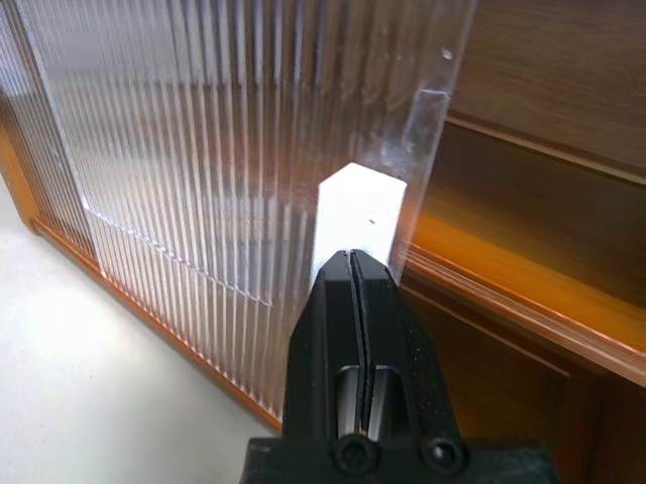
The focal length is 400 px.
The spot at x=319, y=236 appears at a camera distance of 11.1 centimetres.
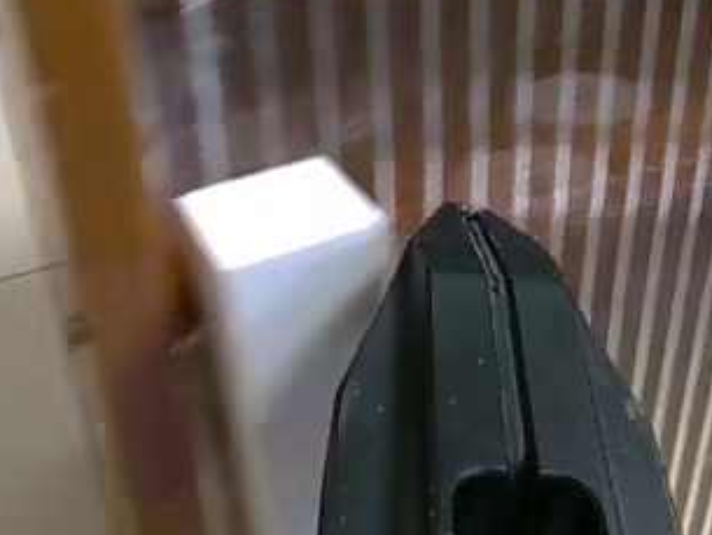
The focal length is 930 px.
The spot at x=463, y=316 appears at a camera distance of 8.1 centimetres.
